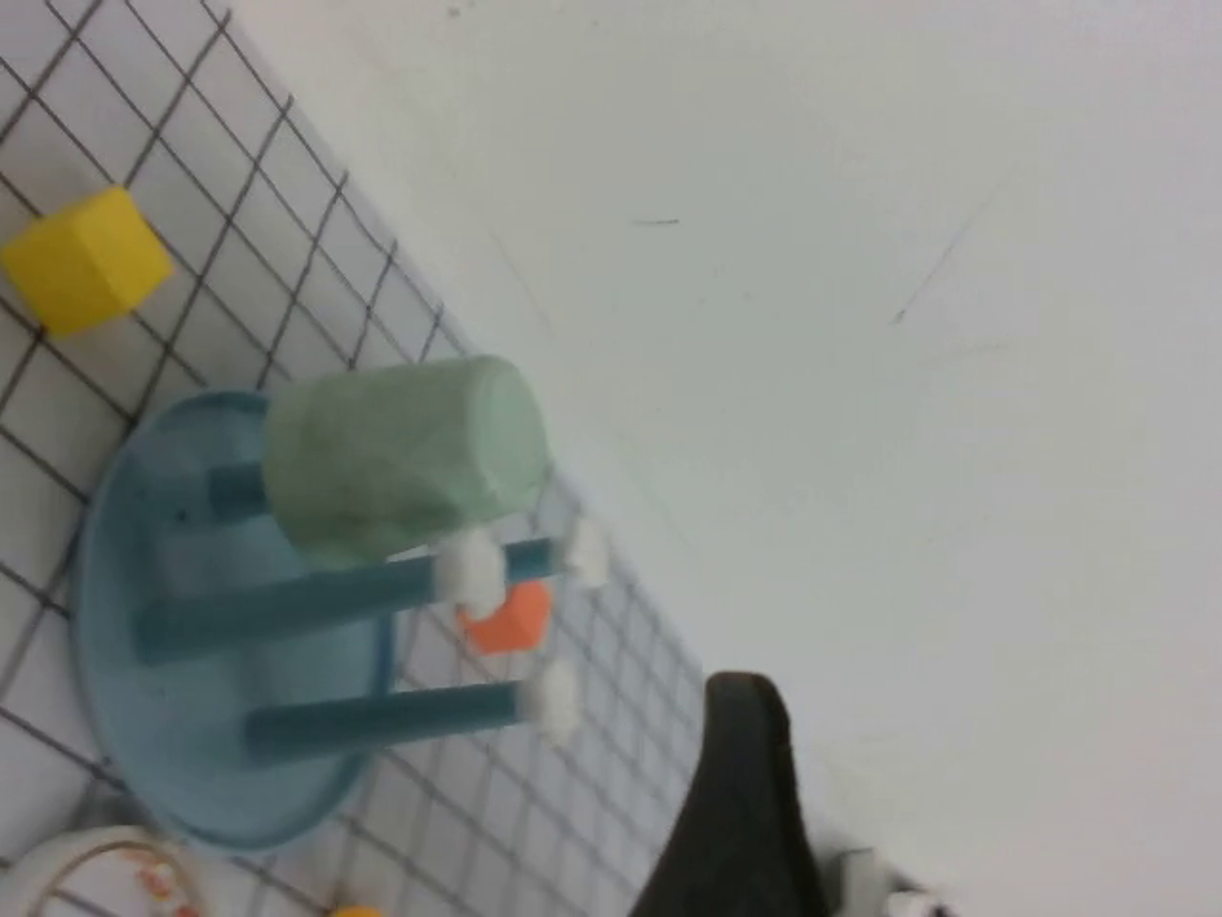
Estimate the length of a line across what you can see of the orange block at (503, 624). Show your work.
True size ~ 5.6 cm
Endpoints: (471, 638), (550, 605)
Apparent size = sqrt((550 - 471)**2 + (638 - 605)**2) = 86 px
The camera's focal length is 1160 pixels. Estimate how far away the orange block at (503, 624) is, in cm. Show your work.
Distance from the camera = focal length * true size / apparent size = 1160 * 5.6 / 86 = 75.5 cm
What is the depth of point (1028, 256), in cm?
65.7
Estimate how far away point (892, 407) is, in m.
0.75
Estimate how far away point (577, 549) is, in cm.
51.3
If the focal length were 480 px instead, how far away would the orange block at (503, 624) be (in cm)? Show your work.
Distance from the camera = focal length * true size / apparent size = 480 * 5.6 / 86 = 31.3 cm
